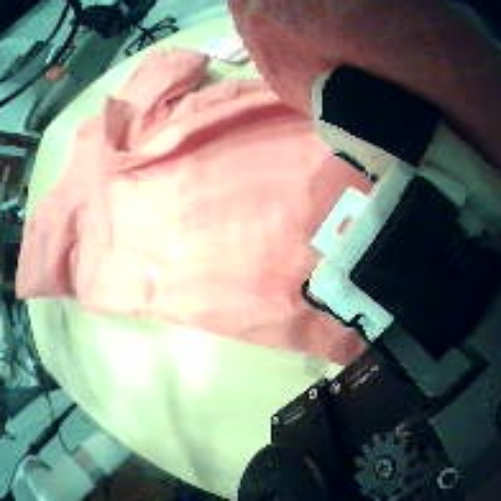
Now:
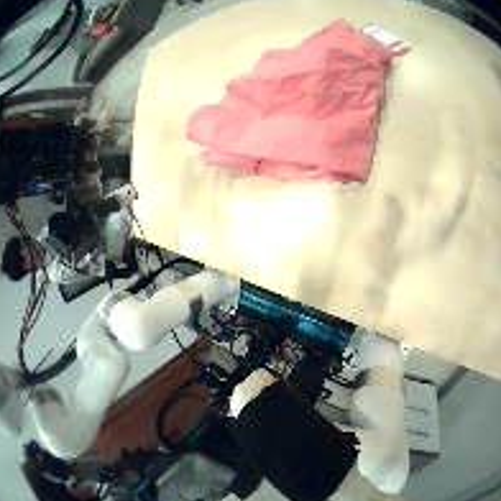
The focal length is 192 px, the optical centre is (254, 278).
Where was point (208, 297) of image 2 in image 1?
[108, 466]
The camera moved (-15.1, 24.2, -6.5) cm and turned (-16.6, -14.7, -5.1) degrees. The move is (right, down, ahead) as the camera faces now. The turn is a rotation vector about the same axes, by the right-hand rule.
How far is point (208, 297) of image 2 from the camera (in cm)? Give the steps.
In image 1: (108, 466)
Lens distortion: too large to triangulate
Depth ≈ 47.2 cm
